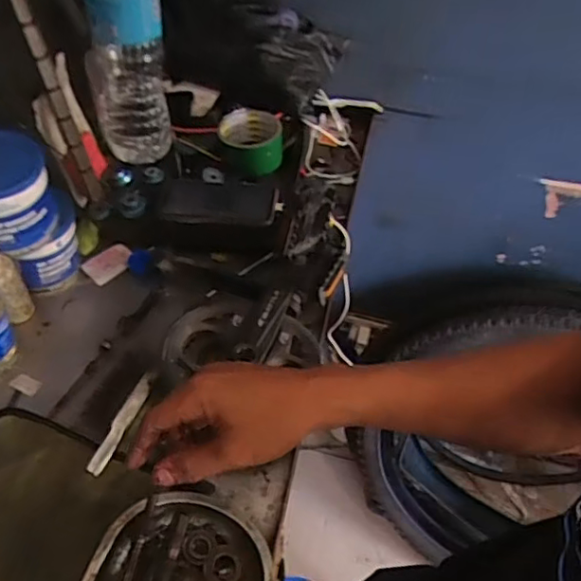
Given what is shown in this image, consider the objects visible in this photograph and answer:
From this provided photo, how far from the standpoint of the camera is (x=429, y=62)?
0.981 m

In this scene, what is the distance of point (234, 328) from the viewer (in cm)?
65.8

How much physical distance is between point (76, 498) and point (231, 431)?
0.802ft

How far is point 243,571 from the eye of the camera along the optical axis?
1.685 feet

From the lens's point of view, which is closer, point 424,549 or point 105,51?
point 105,51

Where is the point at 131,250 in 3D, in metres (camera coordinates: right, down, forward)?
(-0.212, -0.053, 0.778)

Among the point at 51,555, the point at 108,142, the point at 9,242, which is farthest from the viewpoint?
the point at 108,142

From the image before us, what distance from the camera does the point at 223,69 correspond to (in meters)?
0.908

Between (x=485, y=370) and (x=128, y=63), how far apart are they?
23.26 inches

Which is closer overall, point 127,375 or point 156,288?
point 127,375

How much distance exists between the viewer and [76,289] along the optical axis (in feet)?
2.387

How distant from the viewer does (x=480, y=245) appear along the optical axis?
120.9 cm

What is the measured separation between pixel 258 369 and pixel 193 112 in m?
0.574

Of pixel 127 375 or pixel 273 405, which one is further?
pixel 127 375

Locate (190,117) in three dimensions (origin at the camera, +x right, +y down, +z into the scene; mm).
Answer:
(-149, -258, 883)

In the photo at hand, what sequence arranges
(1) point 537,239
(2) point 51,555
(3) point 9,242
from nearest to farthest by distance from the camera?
(2) point 51,555, (3) point 9,242, (1) point 537,239

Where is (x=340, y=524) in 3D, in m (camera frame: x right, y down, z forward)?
(0.120, 0.563, 1.412)

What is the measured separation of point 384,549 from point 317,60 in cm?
107.8

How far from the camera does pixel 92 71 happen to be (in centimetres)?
77.8

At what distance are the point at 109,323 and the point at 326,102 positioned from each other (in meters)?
0.553

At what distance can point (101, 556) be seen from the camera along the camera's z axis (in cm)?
48.5

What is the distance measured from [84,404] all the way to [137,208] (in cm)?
27.2

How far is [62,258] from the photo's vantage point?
0.703 metres
